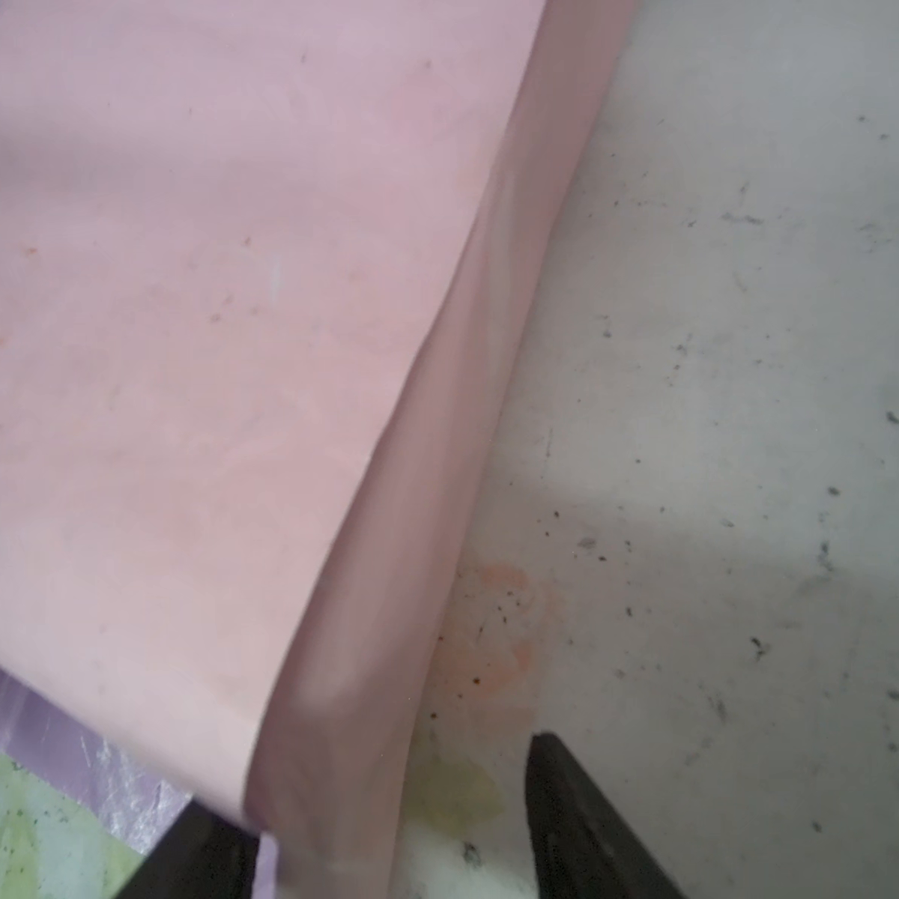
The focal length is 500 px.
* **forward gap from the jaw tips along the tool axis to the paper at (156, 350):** 0.020 m
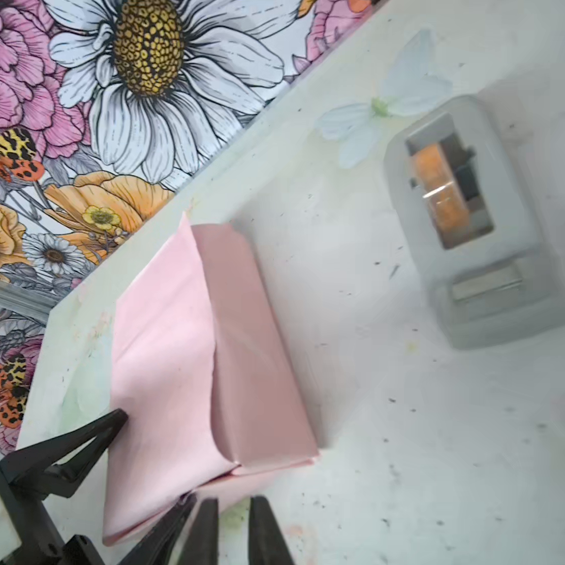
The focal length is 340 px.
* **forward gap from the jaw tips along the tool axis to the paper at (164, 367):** 0.145 m
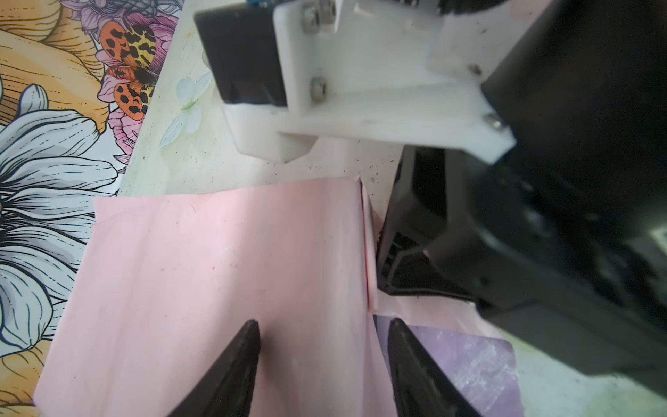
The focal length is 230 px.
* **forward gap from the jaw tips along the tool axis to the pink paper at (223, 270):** 0.029 m
